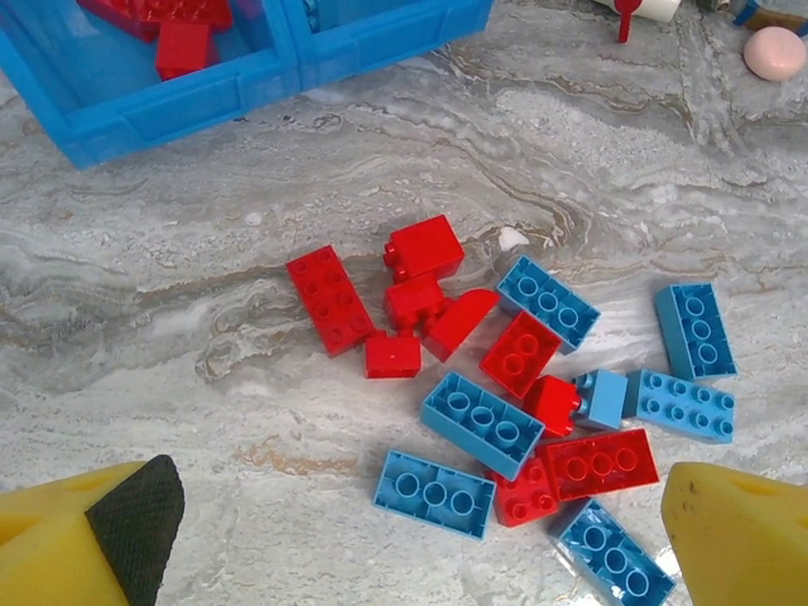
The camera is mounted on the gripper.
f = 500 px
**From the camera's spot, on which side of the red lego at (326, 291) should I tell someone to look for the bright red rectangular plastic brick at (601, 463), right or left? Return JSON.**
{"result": "right"}

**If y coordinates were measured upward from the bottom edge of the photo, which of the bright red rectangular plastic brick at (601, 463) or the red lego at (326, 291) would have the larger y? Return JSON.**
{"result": "the red lego"}

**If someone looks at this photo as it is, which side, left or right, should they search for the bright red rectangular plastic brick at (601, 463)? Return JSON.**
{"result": "right"}

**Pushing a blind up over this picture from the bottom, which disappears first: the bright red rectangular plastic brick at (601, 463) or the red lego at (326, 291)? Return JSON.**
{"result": "the bright red rectangular plastic brick"}

